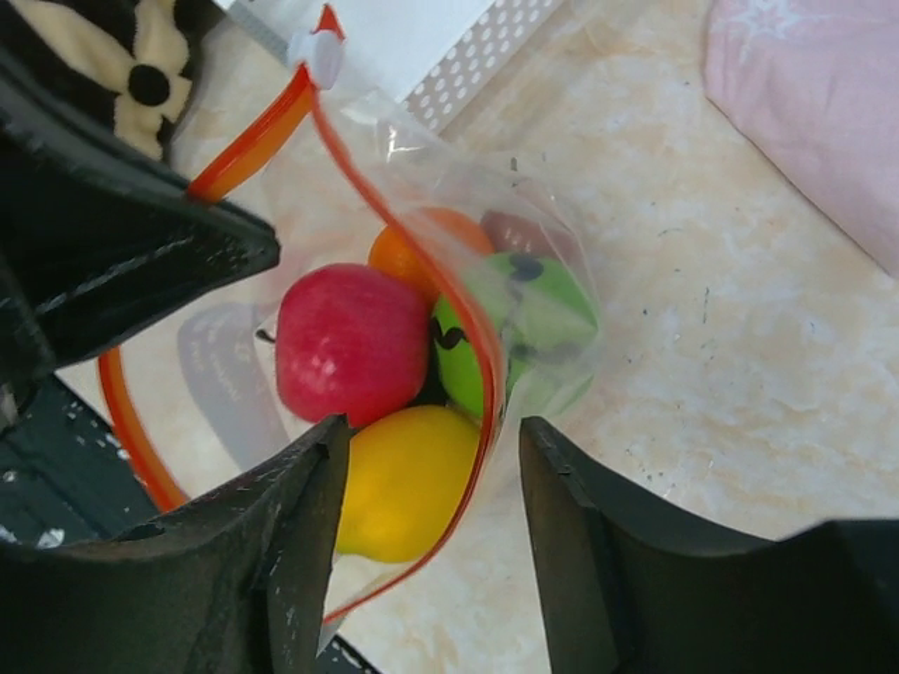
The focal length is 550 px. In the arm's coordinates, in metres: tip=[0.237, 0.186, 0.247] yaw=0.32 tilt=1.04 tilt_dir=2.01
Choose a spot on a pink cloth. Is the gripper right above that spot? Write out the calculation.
Pink cloth: at (801, 70)
Where the gripper would land: (481, 421)
Offset right in the image ≈ 0.186 m
Offset up in the image ≈ 0.210 m
Image right, in the arm's axes = (cos(yaw), sin(yaw)) = (cos(0.32), sin(0.32)) = (0.949, 0.315)
Image up, in the arm's axes = (-sin(yaw), cos(yaw)) = (-0.315, 0.949)
Move = offset right × image right + offset up × image up = 0.186 × (0.949, 0.315) + 0.210 × (-0.315, 0.949) = (0.110, 0.258) m
Target = tip + move = (0.237, 0.186) + (0.110, 0.258) = (0.347, 0.444) m
Distance to move = √(0.110² + 0.258²) = 0.280 m
Lined up (within 0.02 m)? 0.280 ≥ 0.02, so no
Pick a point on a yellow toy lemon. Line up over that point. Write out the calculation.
Yellow toy lemon: at (413, 457)
Where the gripper would land: (481, 421)
Offset right in the image ≈ -0.025 m
Offset up in the image ≈ -0.016 m
Image right, in the arm's axes = (cos(yaw), sin(yaw)) = (cos(0.32), sin(0.32)) = (0.949, 0.315)
Image up, in the arm's axes = (-sin(yaw), cos(yaw)) = (-0.315, 0.949)
Move = offset right × image right + offset up × image up = -0.025 × (0.949, 0.315) + (-0.016) × (-0.315, 0.949) = (-0.019, -0.023) m
Target = tip + move = (0.237, 0.186) + (-0.019, -0.023) = (0.218, 0.163) m
Distance to move = √((-0.019)² + (-0.023)²) = 0.030 m
Lined up before moving (within 0.02 m)? 0.030 ≥ 0.02, so no
